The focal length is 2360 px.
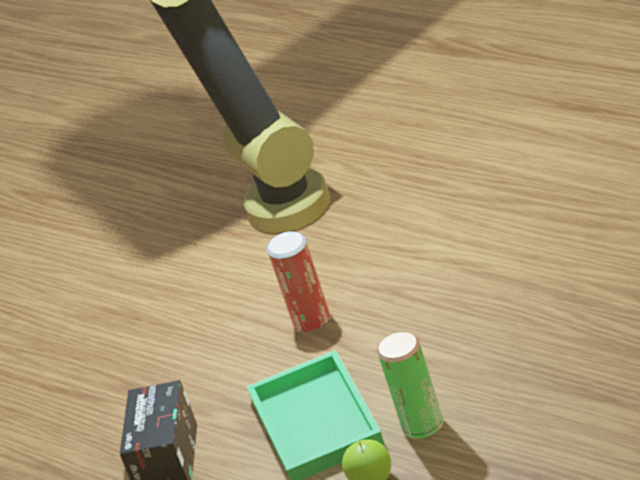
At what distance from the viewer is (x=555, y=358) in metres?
2.96

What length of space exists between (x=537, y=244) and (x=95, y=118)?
0.89 meters

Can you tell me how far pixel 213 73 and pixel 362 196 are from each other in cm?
31.3

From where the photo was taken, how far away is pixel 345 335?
3.12 m

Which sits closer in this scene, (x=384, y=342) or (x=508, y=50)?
(x=384, y=342)

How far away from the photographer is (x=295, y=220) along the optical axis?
3332 mm

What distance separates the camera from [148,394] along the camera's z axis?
9.829 feet

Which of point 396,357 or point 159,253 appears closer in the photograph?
point 396,357

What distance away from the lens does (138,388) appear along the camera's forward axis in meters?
3.01

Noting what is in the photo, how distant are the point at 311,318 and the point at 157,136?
63.7cm

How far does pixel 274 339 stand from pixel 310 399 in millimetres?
155

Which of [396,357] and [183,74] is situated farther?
[183,74]

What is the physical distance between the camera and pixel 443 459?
2.87 meters

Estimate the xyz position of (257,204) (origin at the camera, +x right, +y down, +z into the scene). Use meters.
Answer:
(-0.089, -0.051, 3.361)

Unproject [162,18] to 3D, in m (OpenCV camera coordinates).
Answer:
(-0.211, -0.296, 3.157)

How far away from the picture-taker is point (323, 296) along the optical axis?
3.13 meters

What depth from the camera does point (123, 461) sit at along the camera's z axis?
115.00 inches
